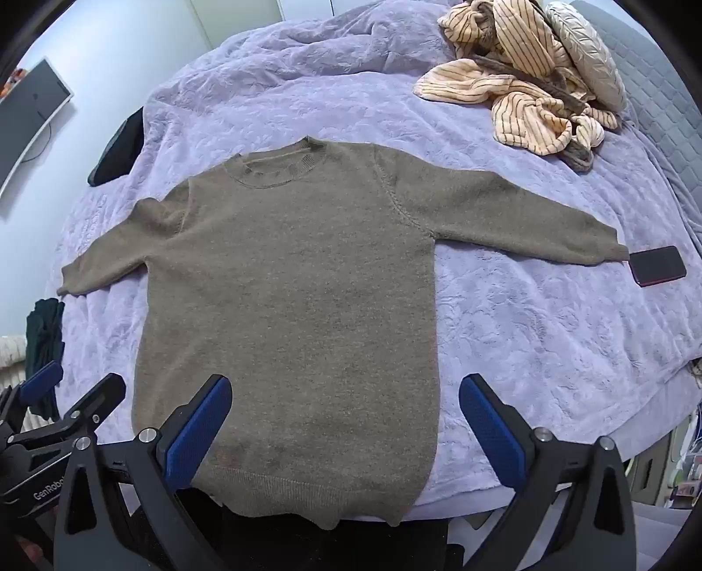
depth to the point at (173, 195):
38.1 cm
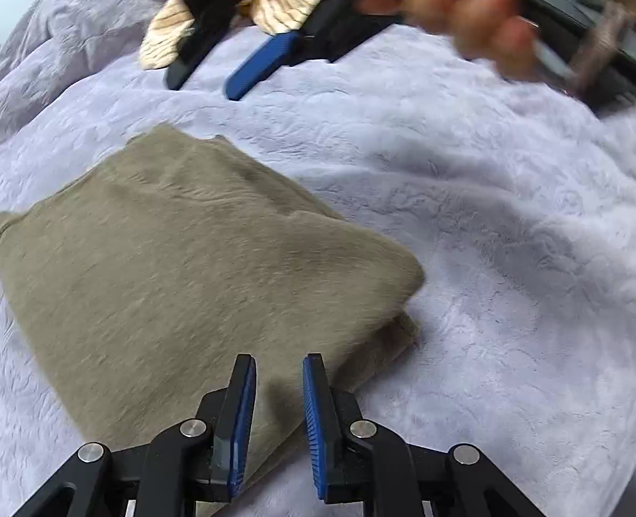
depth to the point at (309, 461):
16.3 cm
